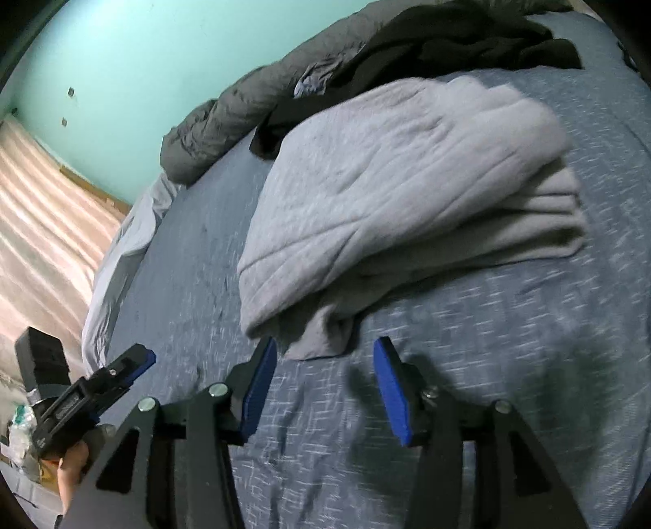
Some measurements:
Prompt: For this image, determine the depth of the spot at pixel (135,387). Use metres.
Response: 0.344 metres.

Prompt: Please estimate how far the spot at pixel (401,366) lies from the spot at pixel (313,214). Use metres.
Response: 0.097 metres.

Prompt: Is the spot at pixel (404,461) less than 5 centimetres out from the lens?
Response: No.

